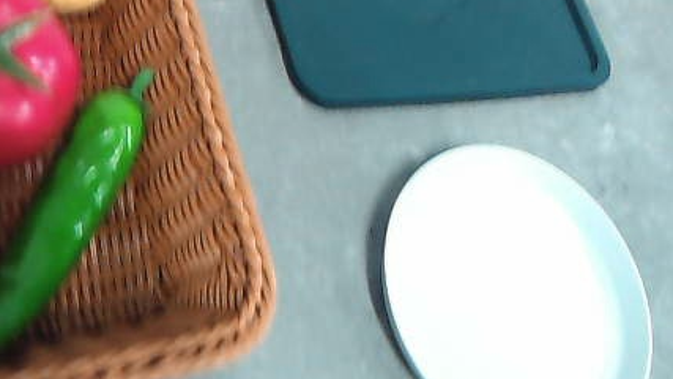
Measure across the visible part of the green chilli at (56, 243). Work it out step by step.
True span ≈ 2.8 cm
Opposite edges: (24, 222), (80, 258)
Apparent span = √((80 - 24)² + (258 - 222)²) = 67 px
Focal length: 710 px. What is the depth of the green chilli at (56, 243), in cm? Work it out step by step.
Distance from the camera = focal length · true span / apparent span = 710 · 2.8 / 67 = 29.7 cm
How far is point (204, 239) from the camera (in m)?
0.329
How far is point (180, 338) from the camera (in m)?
0.288
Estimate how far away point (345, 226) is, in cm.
41.3
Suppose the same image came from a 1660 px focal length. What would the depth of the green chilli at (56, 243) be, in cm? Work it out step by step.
Distance from the camera = focal length · true span / apparent span = 1660 · 2.8 / 67 = 69.4 cm
